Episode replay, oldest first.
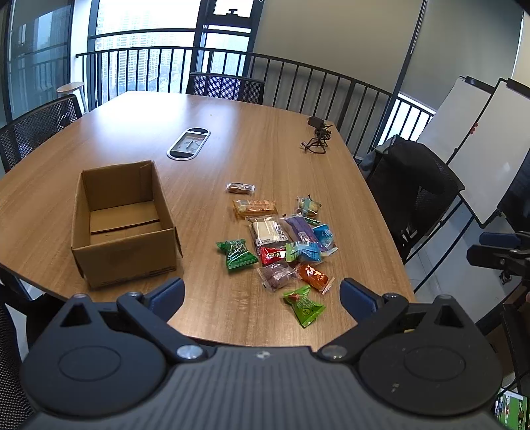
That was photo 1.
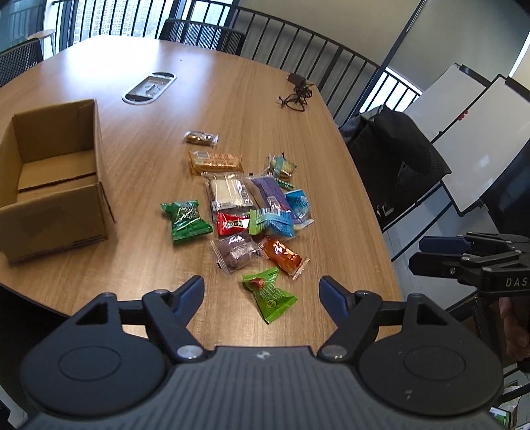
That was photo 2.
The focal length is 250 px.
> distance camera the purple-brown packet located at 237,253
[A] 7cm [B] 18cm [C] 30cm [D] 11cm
C
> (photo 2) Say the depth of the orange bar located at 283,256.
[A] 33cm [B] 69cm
A
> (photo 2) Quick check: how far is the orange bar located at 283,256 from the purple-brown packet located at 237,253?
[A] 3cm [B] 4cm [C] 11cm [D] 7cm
D
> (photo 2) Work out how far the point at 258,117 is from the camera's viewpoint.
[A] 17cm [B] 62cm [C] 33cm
B
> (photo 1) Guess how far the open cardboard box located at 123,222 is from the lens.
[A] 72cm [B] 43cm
B
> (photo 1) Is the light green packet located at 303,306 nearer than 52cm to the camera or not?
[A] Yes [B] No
A
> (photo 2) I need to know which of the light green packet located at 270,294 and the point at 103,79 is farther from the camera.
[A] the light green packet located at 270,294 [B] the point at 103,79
B
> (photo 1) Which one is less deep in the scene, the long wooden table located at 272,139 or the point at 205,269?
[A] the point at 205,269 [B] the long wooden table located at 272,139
A
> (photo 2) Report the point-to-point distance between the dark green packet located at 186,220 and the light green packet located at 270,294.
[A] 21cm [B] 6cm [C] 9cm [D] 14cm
D
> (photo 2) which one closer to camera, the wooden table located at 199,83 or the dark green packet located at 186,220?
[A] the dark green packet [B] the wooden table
A
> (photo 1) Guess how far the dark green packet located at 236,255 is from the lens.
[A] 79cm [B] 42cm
B
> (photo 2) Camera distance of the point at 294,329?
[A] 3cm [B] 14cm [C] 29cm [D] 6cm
C
